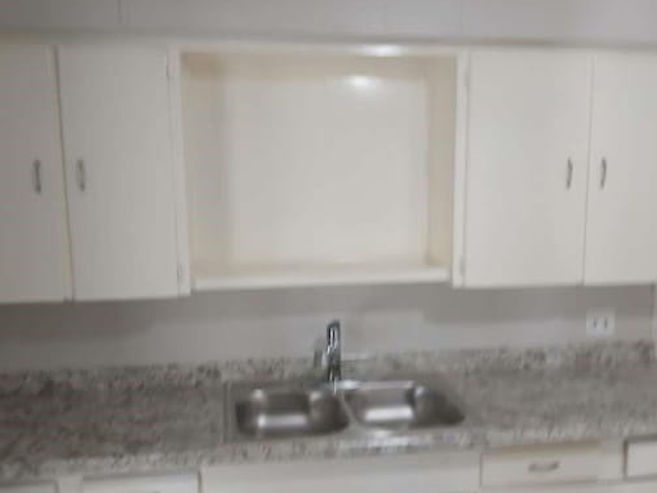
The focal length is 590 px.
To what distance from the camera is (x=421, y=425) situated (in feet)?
7.05

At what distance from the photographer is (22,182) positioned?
5.97ft

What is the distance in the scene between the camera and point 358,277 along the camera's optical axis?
2.07 meters

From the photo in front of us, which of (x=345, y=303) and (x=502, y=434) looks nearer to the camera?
(x=502, y=434)

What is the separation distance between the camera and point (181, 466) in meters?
1.69

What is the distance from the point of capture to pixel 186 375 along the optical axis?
2223mm

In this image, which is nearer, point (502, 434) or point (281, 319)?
point (502, 434)

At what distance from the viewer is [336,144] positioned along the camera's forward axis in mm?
2286

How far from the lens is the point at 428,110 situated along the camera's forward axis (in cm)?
233

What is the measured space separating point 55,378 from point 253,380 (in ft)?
2.37

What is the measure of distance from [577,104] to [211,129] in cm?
129

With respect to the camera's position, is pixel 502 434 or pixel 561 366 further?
pixel 561 366

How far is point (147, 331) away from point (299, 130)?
0.95 meters

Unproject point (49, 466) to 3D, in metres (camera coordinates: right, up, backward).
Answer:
(-0.77, -0.61, -1.62)

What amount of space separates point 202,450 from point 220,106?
1.22 metres

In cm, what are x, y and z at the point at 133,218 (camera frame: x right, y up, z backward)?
(-63, 9, -189)

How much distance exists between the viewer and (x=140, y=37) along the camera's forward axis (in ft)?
6.10

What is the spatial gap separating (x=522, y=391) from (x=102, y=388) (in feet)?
5.04

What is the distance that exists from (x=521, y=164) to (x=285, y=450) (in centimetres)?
122

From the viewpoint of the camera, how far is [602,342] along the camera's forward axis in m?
2.48

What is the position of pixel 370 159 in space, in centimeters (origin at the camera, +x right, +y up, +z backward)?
(16, 34, -232)
